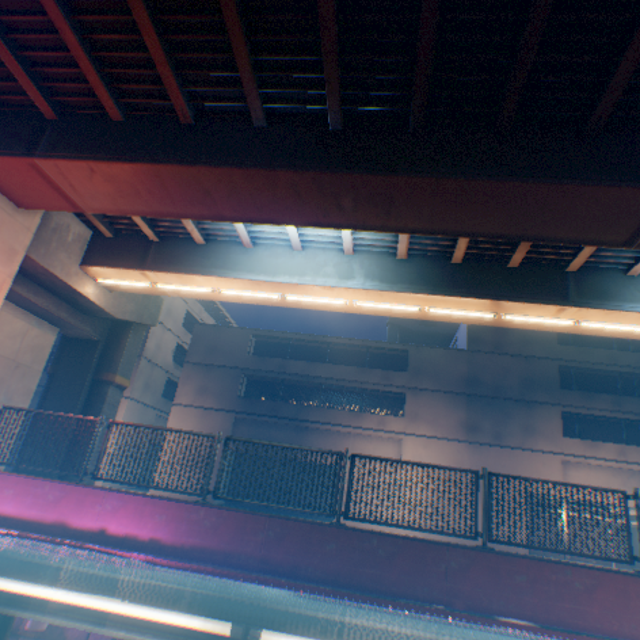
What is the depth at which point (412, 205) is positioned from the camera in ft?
32.0

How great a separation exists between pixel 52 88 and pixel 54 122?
747mm

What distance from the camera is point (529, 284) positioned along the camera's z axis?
13498 mm

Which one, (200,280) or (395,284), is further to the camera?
(200,280)

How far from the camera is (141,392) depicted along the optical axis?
31.7 m

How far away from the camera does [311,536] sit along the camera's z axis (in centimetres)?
730

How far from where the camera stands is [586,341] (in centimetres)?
2925

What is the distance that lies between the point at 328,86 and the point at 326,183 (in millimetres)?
1901

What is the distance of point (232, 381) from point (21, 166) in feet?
69.6

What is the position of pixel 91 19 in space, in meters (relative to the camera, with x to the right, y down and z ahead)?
(-4.48, -5.92, 8.60)

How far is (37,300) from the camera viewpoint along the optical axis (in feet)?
51.8

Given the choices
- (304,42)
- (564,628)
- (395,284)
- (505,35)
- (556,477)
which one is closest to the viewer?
(564,628)

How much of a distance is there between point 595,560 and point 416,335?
3390 cm

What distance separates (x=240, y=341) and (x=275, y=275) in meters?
17.5

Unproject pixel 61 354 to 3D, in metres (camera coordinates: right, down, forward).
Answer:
(-11.58, 1.54, 19.79)

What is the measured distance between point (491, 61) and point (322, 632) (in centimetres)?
934

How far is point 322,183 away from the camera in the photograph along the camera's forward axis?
9542 mm

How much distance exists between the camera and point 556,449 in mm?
26227

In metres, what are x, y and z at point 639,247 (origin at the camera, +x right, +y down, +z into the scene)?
(7.43, -1.69, 9.90)

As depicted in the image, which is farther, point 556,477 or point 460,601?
point 556,477

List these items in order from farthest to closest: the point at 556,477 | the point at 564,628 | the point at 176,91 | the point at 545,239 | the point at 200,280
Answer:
the point at 556,477
the point at 200,280
the point at 545,239
the point at 176,91
the point at 564,628

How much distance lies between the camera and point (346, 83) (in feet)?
29.7

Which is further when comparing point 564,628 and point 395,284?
point 395,284
